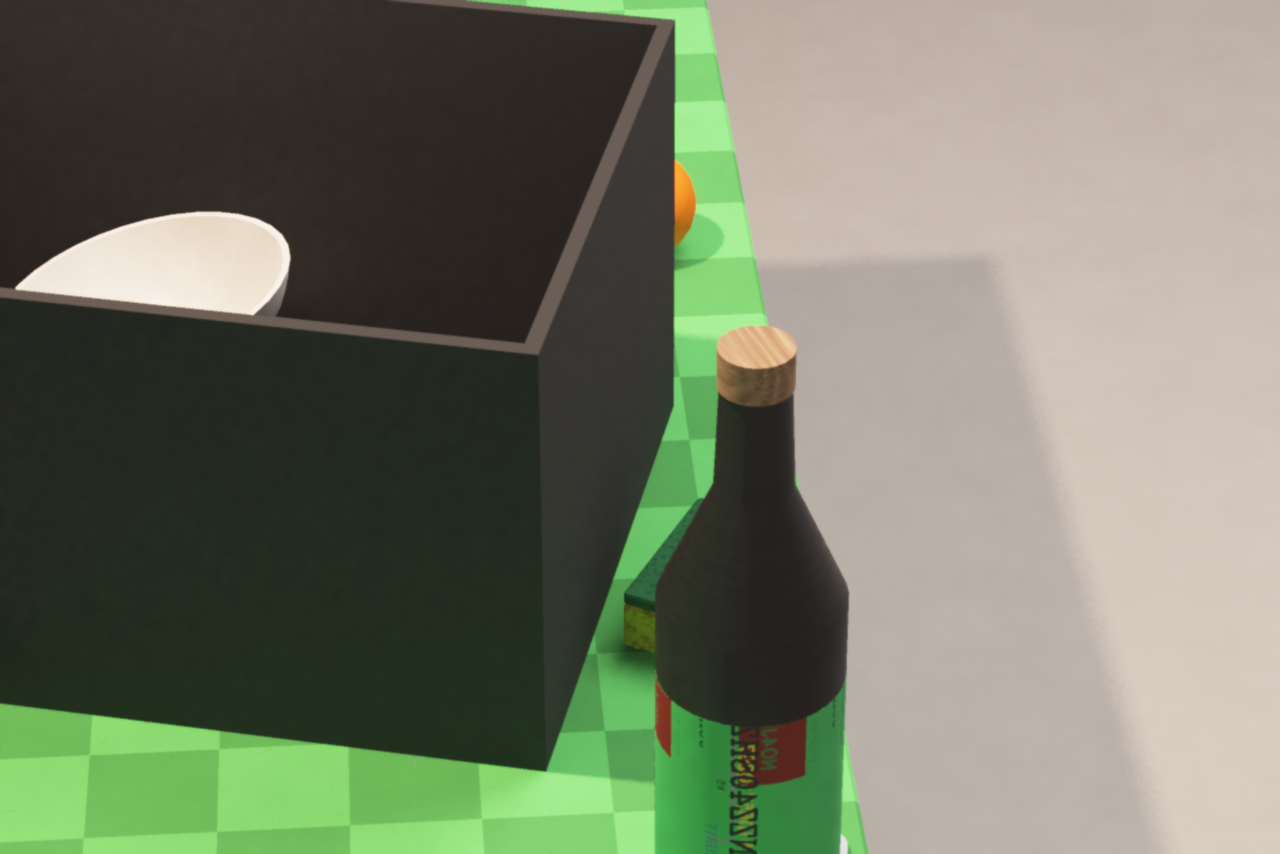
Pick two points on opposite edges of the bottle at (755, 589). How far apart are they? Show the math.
Actual size: about 7.4 cm
Edge pixels: (656, 589), (847, 589)
Size in pixels = 847 - 656 = 191 px
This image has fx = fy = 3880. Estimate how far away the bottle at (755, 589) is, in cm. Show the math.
Distance = focal length * actual size / size in pixels = 3880 * 7.4 / 191 = 150.3 cm
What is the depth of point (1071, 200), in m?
3.489
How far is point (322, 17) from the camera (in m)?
1.871
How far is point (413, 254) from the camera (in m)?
1.936
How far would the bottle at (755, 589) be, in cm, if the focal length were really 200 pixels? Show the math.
Distance = focal length * actual size / size in pixels = 200 * 7.4 / 191 = 7.7 cm
